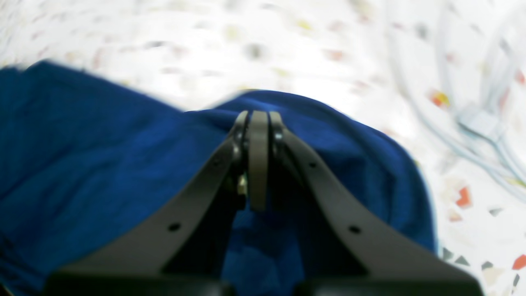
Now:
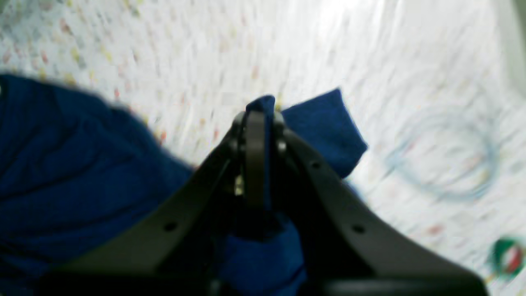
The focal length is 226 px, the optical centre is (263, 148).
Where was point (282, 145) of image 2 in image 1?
on the gripper
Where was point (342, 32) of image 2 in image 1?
out of view
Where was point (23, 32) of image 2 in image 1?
out of view
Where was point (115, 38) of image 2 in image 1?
out of view
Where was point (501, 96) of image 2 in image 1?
out of view
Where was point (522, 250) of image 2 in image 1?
out of view
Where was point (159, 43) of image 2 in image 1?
out of view
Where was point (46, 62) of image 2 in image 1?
out of view
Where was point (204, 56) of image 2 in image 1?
out of view
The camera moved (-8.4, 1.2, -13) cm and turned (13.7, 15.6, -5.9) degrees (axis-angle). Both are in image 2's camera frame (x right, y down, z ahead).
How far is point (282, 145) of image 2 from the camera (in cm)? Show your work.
Match in image 1: it moves with the camera, so can't triangulate
Depth by eye ≈ 9.5 cm
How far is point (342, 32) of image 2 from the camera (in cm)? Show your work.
Match in image 1: out of view, so can't triangulate
Depth by eye ≈ 33.8 cm
